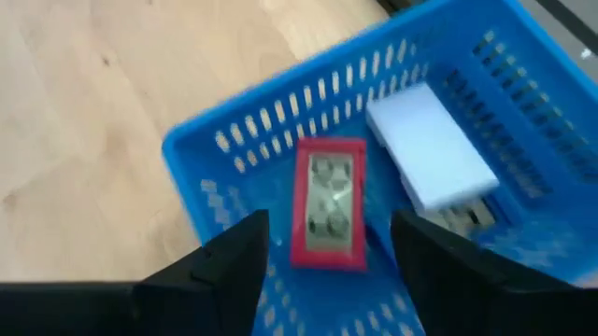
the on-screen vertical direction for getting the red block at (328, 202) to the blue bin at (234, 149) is up
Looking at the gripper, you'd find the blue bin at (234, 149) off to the left in this shot.
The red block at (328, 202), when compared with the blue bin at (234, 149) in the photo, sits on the right.
